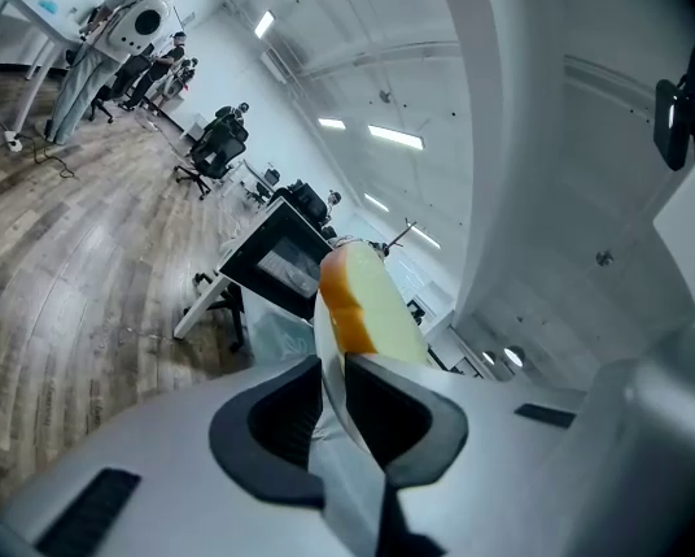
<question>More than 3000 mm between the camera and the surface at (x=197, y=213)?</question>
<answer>No</answer>
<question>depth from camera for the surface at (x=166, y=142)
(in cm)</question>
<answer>About 211.3 cm</answer>
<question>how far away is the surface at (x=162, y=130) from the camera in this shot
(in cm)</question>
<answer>About 212.1 cm</answer>
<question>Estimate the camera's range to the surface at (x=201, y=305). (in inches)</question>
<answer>About 32.6 in</answer>
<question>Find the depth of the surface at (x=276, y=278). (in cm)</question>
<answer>About 52.4 cm</answer>
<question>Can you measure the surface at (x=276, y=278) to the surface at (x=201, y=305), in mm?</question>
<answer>About 621 mm</answer>
